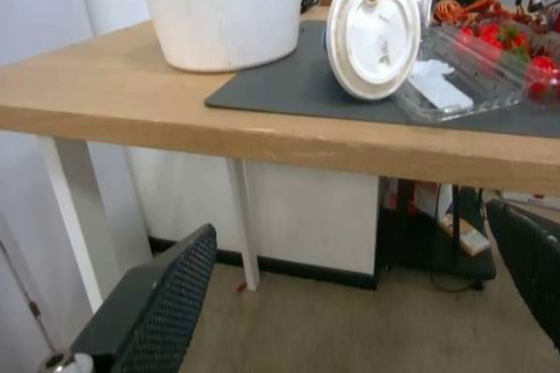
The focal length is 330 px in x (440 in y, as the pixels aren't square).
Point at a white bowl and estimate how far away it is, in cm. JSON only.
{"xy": [225, 12], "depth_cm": 37.0}
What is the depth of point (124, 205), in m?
1.15
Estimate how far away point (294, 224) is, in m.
1.13
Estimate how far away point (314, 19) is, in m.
0.67
